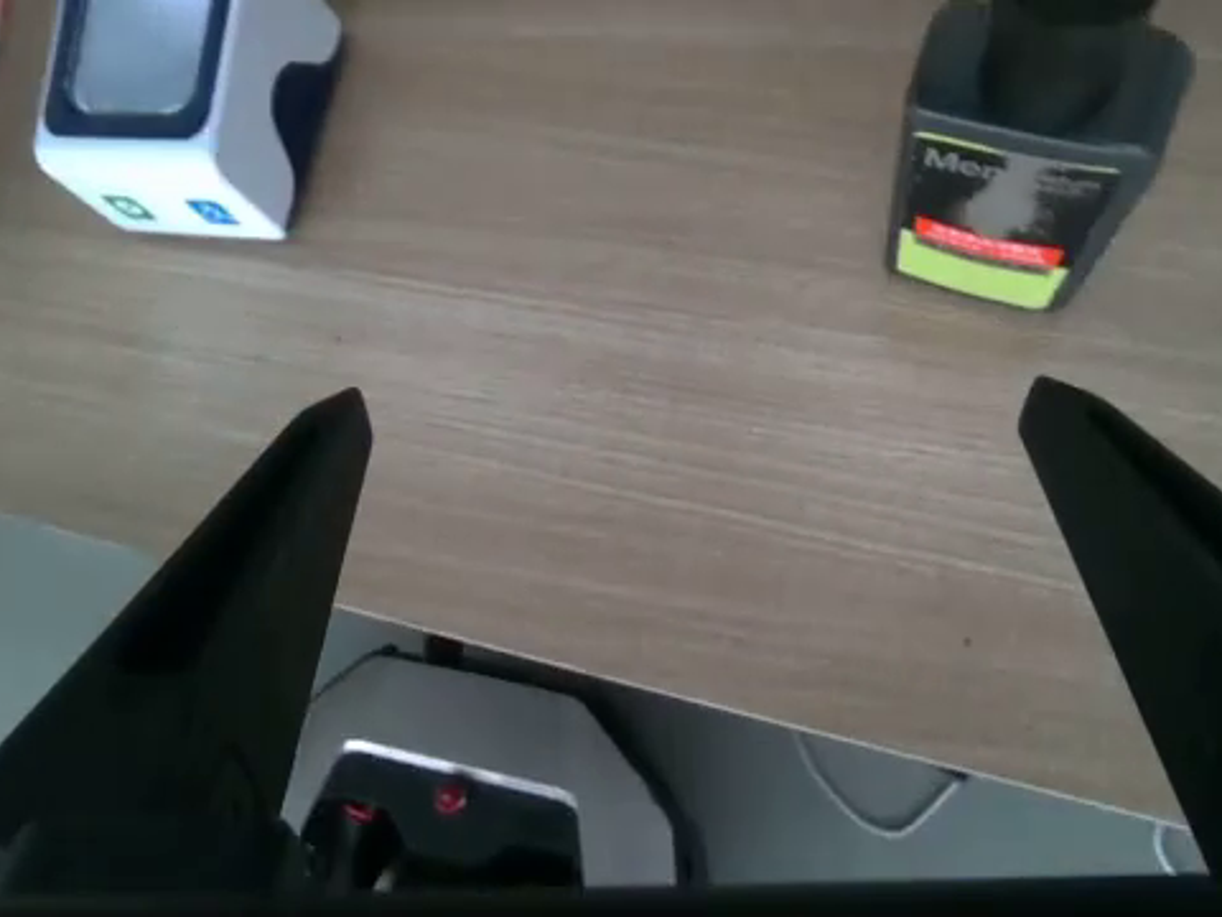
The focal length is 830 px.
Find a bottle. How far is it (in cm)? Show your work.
Location: (1052, 77)
Endpoints: (908, 104), (1153, 174)
Apparent size = sqrt((1153 - 908)^2 + (174 - 104)^2) = 255 px
Real size ≈ 6.3 cm
Distance = focal length * real size / apparent size = 830 * 6.3 / 255 = 20.5 cm
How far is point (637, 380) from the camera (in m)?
0.326
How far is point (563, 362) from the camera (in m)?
0.335
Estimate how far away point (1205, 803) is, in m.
0.083
